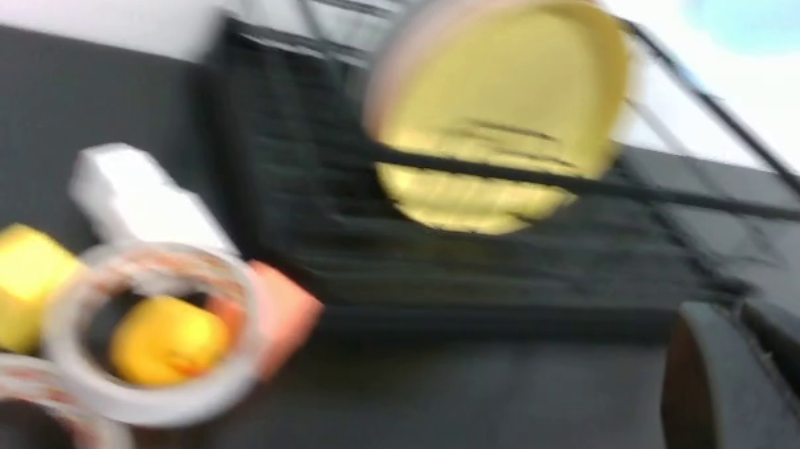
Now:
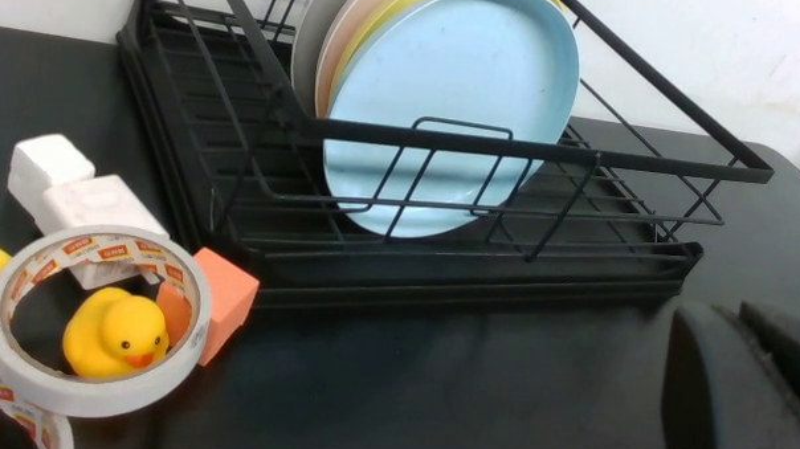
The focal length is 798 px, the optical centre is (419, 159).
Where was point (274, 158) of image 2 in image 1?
[332, 177]
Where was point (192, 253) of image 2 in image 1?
[252, 268]
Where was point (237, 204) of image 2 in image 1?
[296, 221]
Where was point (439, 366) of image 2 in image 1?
[487, 395]
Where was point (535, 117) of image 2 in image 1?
[590, 144]
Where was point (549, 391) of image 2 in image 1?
[597, 427]
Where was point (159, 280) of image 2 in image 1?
[220, 293]
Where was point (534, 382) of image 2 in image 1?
[582, 417]
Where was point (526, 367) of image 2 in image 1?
[575, 402]
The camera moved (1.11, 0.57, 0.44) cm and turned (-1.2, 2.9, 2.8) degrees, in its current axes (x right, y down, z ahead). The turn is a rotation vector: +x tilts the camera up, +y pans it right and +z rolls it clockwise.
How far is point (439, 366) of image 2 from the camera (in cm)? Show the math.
In image 1: (487, 395)
Lens distortion: small
With the camera's turn undone = (487, 395) rotated by (1.2, -2.9, -2.8) degrees = (457, 374)
Parallax in x = 457 - 439 = 18 px
Pixels from centre = 457 - 419 = 38 px
Depth = (focal length * move right - pixels from centre * move ahead) / parallax = (798 * 1.11 - 38 * 0.44) / 18 = (885.78 - 16.72) / 18 = 869.06 / 18 = 48.3 cm
